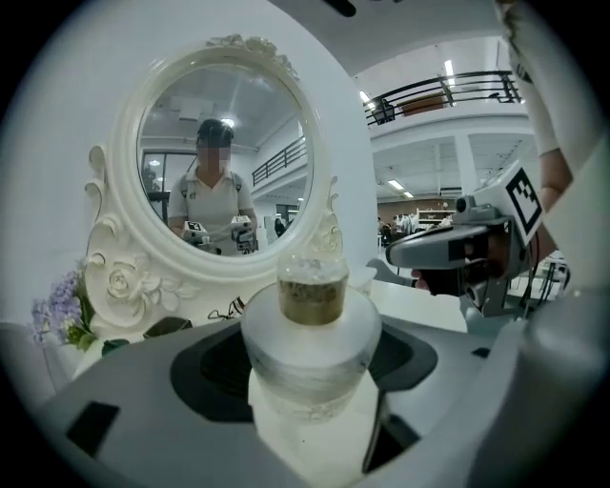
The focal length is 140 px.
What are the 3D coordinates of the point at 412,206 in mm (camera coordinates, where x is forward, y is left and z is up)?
(4623, -4038, 1451)

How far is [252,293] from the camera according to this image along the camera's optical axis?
0.976 feet

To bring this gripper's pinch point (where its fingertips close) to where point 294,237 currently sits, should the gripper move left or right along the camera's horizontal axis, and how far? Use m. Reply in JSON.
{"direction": "left", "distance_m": 0.037}

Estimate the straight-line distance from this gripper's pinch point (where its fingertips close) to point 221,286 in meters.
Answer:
0.222

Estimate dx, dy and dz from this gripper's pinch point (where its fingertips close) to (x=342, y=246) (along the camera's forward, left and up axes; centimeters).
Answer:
(39.8, -12.6, 4.7)

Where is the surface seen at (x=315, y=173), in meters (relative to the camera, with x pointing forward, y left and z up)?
(0.423, -0.030, 0.222)

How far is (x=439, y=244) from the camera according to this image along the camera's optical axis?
4.09 inches

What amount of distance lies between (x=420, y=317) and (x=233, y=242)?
505 millimetres

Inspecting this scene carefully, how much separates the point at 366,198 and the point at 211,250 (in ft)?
2.376

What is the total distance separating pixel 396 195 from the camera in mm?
4433

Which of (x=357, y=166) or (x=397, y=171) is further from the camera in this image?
(x=397, y=171)

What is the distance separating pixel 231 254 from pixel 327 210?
0.306 metres

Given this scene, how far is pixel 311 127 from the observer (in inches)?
15.57

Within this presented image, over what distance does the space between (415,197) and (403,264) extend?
20.942ft

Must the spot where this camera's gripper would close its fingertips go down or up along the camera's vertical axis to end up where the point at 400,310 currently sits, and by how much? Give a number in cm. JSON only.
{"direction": "down", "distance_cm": 13.8}

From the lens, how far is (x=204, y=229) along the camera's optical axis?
253mm

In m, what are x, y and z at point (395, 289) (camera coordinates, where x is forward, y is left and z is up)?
(0.483, -0.341, -0.171)

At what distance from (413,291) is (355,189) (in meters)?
0.483

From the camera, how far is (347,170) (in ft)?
1.805

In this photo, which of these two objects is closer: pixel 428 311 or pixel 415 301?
pixel 428 311

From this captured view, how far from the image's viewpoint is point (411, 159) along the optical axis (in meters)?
2.397

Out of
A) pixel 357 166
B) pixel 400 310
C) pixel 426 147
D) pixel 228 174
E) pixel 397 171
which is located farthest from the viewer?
pixel 397 171

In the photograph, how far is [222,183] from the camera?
0.907 ft

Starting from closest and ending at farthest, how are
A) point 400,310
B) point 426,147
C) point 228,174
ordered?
point 228,174 < point 400,310 < point 426,147

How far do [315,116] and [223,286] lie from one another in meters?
0.551

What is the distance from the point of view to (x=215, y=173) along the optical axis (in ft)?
0.866

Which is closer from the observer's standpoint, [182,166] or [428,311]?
[182,166]
